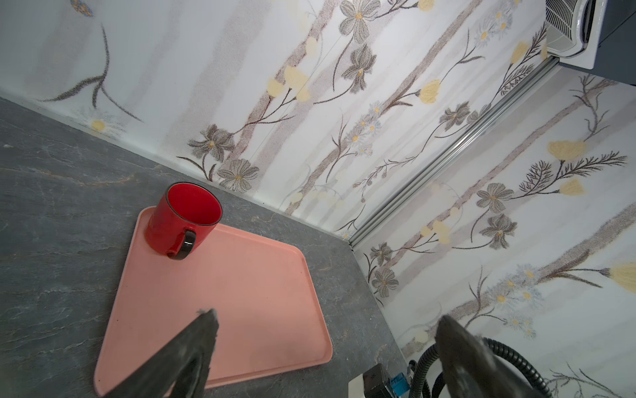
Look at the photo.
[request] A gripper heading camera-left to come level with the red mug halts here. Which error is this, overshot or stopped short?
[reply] stopped short
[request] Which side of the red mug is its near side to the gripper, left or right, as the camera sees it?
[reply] right
